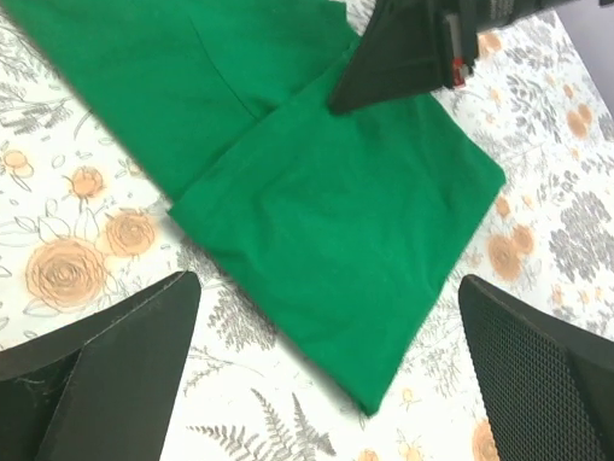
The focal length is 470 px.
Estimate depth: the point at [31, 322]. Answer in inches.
approximately 9.8in
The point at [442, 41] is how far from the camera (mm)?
approximately 308mm
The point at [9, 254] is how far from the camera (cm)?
approximately 25.6cm
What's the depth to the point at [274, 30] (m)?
approximately 0.384m
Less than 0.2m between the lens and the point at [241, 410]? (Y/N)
N
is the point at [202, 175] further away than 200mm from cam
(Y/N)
Y
